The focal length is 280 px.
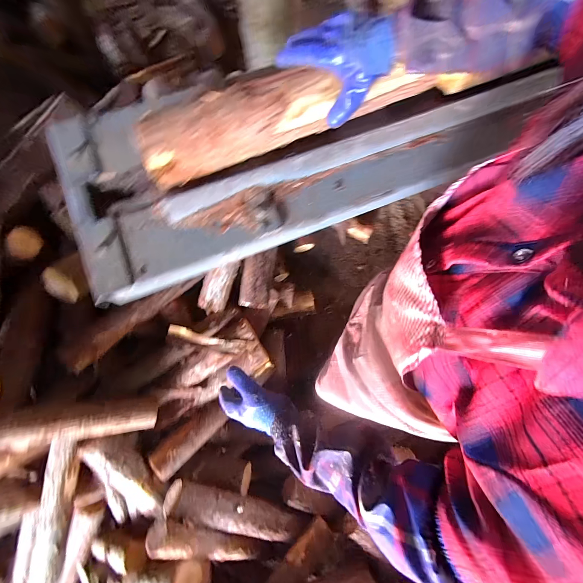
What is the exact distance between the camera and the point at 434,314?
241 mm

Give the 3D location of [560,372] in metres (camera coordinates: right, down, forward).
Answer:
(0.117, 0.035, 0.123)

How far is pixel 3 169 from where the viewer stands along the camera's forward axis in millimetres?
829

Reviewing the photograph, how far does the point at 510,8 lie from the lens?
312 millimetres

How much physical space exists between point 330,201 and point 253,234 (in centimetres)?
14.9

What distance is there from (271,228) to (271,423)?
1.005ft

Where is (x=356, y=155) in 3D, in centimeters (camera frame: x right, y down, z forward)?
(11.9, -24.7, 51.1)

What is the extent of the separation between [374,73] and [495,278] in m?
0.343

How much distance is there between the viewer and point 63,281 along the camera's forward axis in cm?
81.1

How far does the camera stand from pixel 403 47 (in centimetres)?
36.7

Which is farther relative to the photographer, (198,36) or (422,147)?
(198,36)

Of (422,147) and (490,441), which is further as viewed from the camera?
(422,147)

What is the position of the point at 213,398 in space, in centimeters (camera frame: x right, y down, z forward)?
(-28.0, 38.1, 100.2)

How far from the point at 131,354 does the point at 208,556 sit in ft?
2.176

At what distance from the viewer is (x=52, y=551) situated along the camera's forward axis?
0.814 metres

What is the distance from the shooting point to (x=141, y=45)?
1663 mm

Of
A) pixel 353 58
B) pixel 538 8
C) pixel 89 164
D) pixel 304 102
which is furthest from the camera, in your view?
pixel 89 164

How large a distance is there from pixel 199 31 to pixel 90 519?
2.436m

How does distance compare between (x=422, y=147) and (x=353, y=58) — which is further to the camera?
(x=422, y=147)

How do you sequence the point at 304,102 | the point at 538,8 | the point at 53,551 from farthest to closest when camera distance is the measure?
the point at 53,551 → the point at 304,102 → the point at 538,8

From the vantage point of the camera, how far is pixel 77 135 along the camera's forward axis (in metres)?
0.514

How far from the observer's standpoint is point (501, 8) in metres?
0.315

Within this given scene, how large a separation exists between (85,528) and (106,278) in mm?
1122
